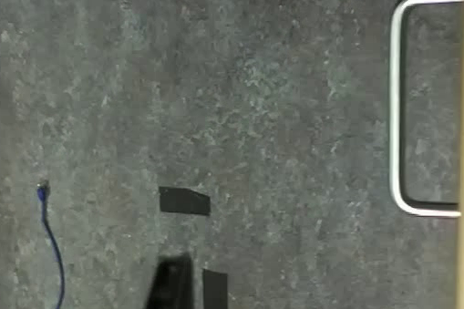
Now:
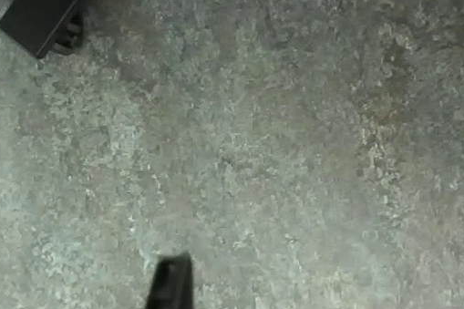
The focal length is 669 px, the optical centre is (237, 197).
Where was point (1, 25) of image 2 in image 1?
out of view
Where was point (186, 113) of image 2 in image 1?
out of view
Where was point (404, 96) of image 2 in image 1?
out of view
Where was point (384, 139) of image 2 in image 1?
out of view
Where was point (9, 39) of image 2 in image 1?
out of view
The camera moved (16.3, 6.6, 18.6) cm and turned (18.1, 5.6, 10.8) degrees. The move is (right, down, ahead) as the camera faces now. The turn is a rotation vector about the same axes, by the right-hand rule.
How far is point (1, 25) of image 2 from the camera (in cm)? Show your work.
Match in image 1: out of view, so can't triangulate
Depth by eye ≈ 87.0 cm
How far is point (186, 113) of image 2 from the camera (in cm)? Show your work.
Match in image 1: out of view, so can't triangulate
Depth by eye ≈ 88.9 cm
